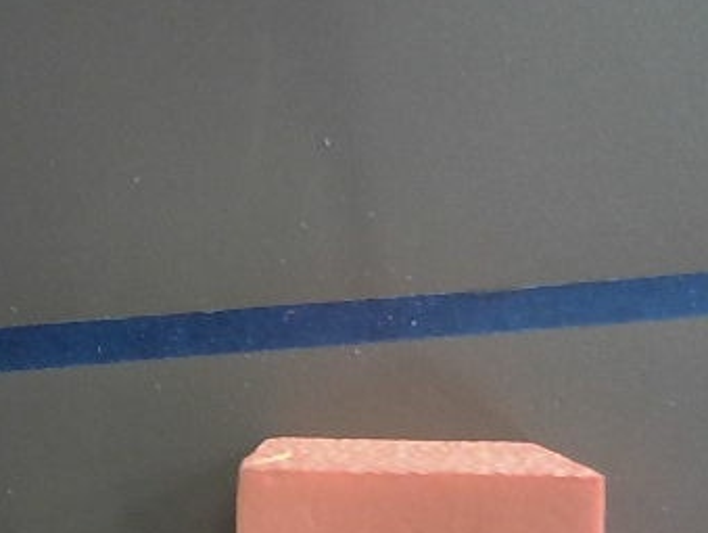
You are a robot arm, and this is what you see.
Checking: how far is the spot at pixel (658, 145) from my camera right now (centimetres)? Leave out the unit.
22.0

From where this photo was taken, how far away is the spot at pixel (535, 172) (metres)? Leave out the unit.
0.219

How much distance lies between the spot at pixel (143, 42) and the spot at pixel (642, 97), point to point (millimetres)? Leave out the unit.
113

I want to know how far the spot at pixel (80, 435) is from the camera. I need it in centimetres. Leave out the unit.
21.2

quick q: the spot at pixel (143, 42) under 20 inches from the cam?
Yep.

